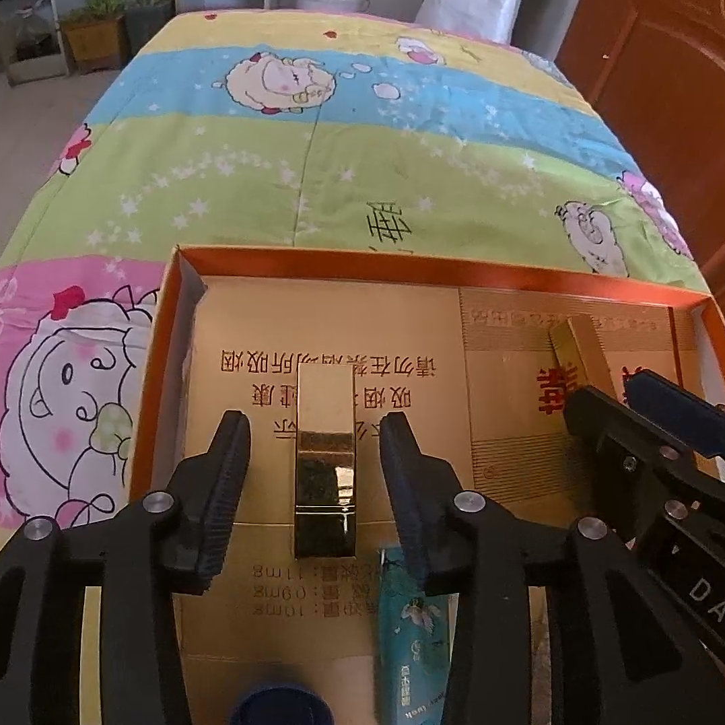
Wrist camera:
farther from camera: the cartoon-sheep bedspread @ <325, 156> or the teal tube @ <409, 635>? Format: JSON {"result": "cartoon-sheep bedspread"}
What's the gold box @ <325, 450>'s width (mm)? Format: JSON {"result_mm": 18}
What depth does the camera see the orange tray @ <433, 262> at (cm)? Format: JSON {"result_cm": 15.3}
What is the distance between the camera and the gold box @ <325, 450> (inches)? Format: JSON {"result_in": 4.6}
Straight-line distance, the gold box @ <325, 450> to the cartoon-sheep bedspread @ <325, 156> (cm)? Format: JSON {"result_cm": 17.3}
